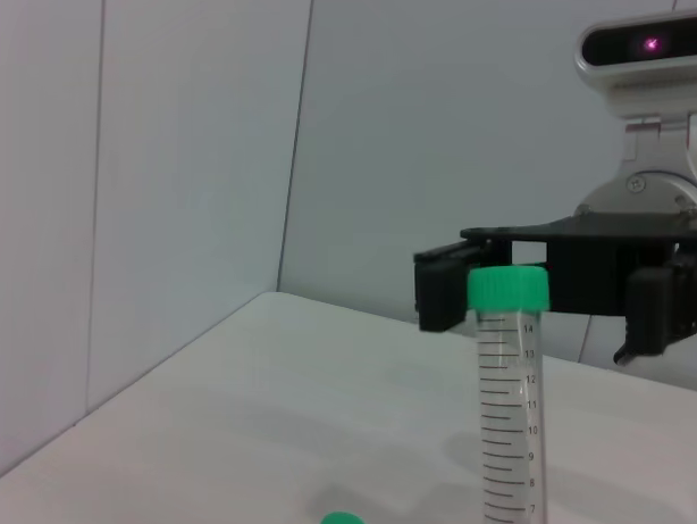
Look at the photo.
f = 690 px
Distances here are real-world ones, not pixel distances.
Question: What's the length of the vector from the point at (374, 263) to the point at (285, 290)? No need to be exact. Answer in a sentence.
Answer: The estimated distance from the point at (285, 290) to the point at (374, 263) is 124 millimeters.

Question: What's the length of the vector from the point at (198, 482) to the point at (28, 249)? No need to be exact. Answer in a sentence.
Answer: The estimated distance from the point at (28, 249) to the point at (198, 482) is 186 millimeters.

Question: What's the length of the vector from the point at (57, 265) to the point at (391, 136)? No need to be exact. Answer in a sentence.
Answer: The estimated distance from the point at (391, 136) to the point at (57, 265) is 453 millimeters.

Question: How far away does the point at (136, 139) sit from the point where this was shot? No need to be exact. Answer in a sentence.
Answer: Along the camera's viewing axis, the point at (136, 139) is 511 millimeters out.

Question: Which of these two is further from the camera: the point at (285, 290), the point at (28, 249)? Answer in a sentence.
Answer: Of the point at (285, 290) and the point at (28, 249), the more remote from the camera is the point at (285, 290).

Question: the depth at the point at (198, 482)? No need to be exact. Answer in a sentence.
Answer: The depth of the point at (198, 482) is 465 millimeters.

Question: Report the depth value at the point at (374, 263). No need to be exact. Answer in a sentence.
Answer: The distance between the lens and the point at (374, 263) is 844 millimeters.

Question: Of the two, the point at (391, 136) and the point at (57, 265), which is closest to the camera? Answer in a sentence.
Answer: Of the point at (57, 265) and the point at (391, 136), the one nearer the lens is the point at (57, 265).

